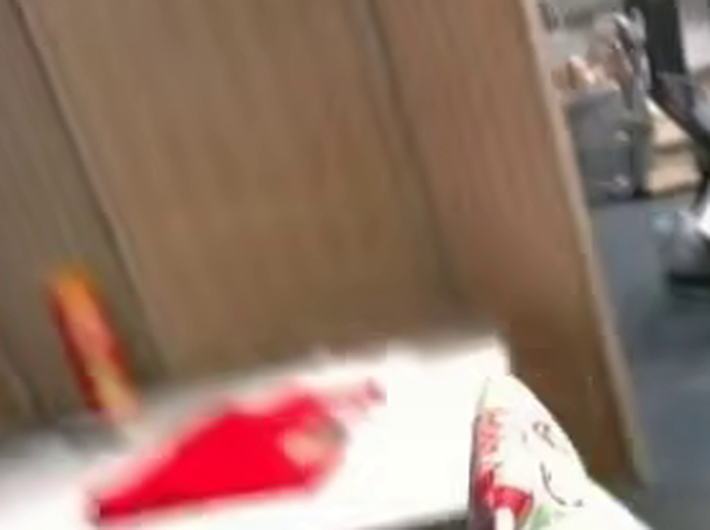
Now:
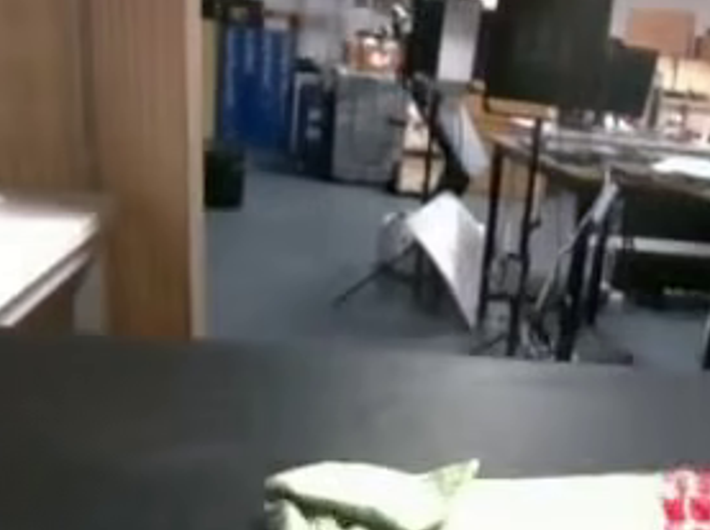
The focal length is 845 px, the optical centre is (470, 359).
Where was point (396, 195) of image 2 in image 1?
[649, 199]
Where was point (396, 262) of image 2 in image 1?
[686, 267]
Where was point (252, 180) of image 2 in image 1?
hidden
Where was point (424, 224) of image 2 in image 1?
out of view
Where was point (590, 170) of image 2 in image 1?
out of view
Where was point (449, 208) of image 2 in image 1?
out of view
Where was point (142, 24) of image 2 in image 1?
[488, 136]
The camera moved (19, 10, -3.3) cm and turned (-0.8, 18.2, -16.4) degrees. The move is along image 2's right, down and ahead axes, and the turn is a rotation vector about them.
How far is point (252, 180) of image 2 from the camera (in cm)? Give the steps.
Same point in image 1: hidden, so can't triangulate
Depth ≈ 601.6 cm
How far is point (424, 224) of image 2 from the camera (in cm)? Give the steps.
Same point in image 1: out of view, so can't triangulate
Depth ≈ 333.2 cm
